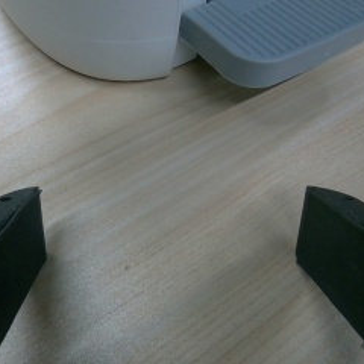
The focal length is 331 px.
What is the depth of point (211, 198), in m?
0.117
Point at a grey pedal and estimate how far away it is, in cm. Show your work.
Location: (281, 33)
Edge pixels: (188, 43), (358, 43)
Span in the image = 358 - 188 = 170 px
Real span ≈ 6.2 cm
Distance from the camera = focal length · real span / span in the image = 331 · 6.2 / 170 = 12.1 cm
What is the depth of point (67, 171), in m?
0.121
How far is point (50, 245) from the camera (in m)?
0.107
